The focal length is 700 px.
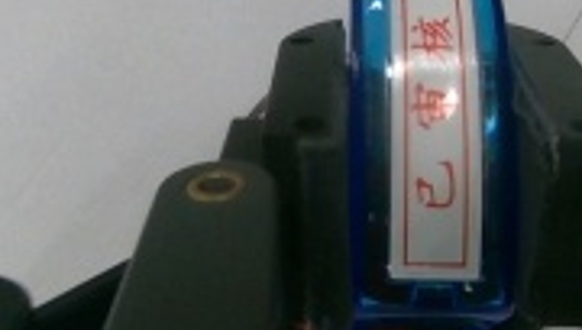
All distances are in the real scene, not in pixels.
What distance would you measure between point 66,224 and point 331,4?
7.4cm

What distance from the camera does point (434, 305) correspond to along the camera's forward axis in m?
0.097

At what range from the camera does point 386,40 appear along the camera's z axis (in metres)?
0.099

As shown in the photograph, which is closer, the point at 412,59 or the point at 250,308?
the point at 250,308

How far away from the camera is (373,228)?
9.6cm

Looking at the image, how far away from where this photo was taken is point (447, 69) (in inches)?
3.78

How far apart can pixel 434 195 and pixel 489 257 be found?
0.012 metres

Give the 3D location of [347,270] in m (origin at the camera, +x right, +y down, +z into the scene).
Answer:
(0.008, 0.014, 0.091)

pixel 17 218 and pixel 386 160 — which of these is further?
pixel 17 218

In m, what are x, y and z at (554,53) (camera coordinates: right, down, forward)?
(0.040, -0.017, 0.102)

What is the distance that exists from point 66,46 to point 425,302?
4.17 inches

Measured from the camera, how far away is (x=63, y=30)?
16.5 centimetres

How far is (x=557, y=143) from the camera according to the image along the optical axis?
8.0 cm

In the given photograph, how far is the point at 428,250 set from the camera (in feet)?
0.312

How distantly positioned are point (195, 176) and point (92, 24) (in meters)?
0.094

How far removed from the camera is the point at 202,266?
68mm

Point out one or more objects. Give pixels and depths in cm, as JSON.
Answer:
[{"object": "blue stamp", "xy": [428, 166], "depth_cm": 9.5}]

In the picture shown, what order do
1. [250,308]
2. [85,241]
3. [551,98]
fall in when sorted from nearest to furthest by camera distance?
[250,308], [551,98], [85,241]
